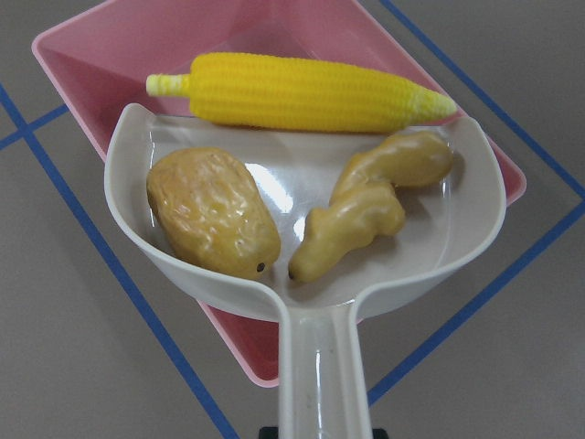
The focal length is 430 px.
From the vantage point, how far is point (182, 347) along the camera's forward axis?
0.36 m

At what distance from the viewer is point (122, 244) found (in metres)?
0.39

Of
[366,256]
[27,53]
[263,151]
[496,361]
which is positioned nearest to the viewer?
[366,256]

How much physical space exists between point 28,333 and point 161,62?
0.919 ft

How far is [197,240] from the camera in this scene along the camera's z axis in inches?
7.87

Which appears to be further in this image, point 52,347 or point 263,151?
point 52,347

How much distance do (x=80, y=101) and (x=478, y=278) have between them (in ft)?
1.29

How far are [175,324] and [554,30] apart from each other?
513mm

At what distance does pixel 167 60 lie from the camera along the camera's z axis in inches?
17.07

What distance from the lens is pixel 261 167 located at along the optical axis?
24.9 centimetres

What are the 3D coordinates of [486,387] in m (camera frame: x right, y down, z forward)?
(0.164, 0.140, 0.359)

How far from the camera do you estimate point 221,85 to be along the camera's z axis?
0.778 ft

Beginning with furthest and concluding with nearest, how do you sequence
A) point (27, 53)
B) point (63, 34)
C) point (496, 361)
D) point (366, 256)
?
point (27, 53) → point (496, 361) → point (63, 34) → point (366, 256)

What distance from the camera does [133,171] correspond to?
8.89 inches

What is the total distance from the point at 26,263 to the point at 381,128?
329mm

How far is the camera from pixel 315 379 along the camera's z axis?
14.2 centimetres

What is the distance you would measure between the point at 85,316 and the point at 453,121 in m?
0.33

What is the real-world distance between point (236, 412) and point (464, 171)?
0.26m

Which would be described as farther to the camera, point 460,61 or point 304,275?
point 460,61

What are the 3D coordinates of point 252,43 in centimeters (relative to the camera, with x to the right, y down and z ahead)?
(-4.3, -19.3, 45.9)

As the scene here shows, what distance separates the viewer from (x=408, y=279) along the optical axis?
0.548ft

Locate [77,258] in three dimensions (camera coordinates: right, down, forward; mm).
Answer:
(-193, 32, 381)

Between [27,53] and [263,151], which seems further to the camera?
[27,53]
